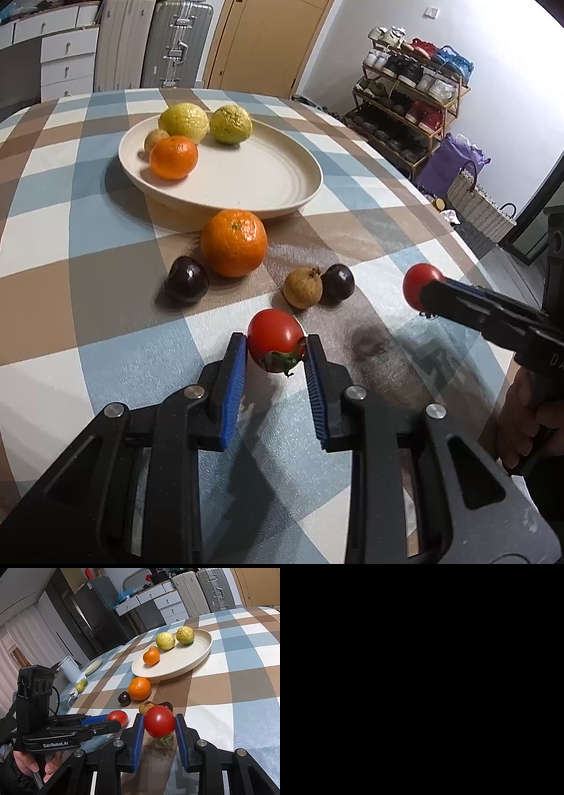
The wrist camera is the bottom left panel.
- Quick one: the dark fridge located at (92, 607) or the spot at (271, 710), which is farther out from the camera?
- The dark fridge located at (92, 607).
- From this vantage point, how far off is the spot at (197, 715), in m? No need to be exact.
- Around 0.16 metres.
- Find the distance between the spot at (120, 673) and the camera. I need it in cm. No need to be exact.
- Around 41 centimetres.
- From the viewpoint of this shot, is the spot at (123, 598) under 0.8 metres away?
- No.
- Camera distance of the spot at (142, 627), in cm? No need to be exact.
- Around 229 centimetres.
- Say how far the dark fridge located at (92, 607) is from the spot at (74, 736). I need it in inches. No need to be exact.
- Around 93 inches.
